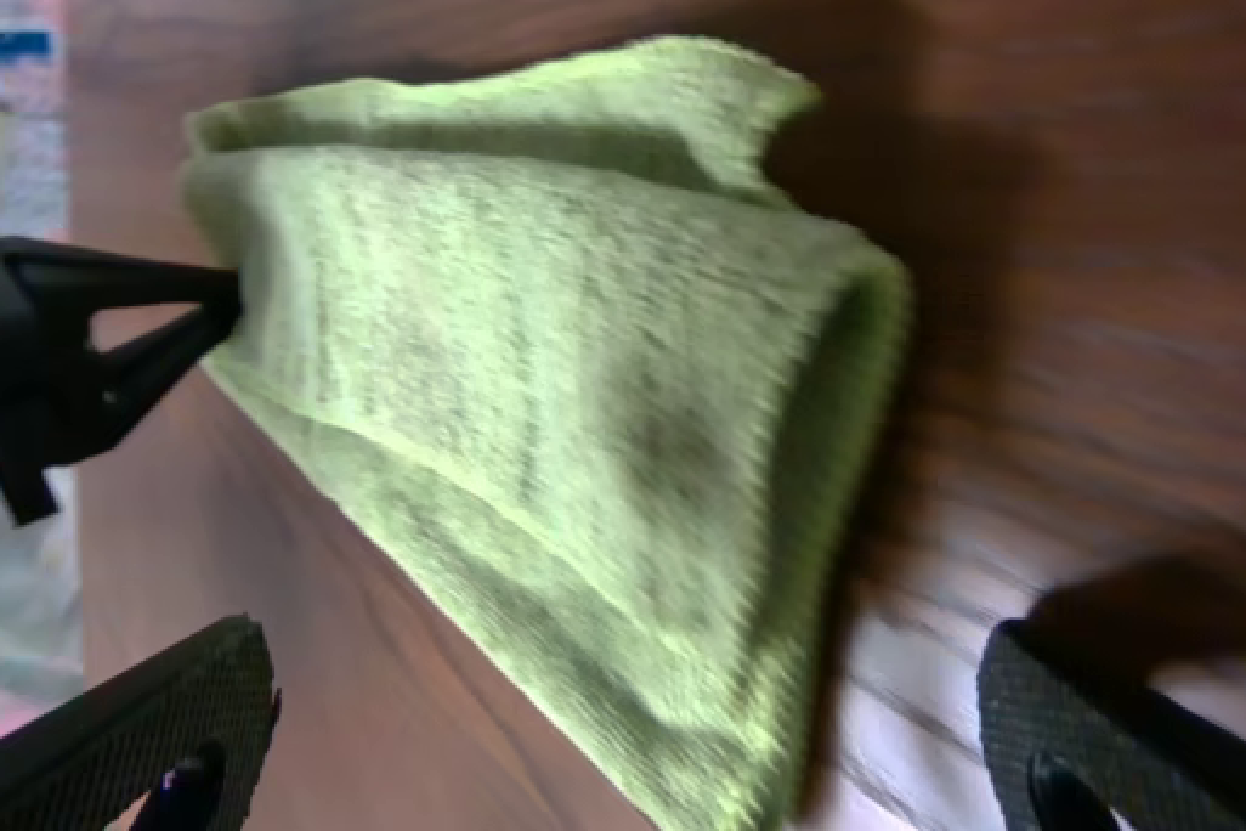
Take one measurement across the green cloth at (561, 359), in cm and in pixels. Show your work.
True size: about 13.1 cm
Opposite edges: (525, 71), (614, 780)
Size in pixels = sqrt((614 - 525)^2 + (780 - 71)^2) = 715 px
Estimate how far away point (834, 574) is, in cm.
11.0
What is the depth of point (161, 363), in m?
0.285
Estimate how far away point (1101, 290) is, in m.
0.083
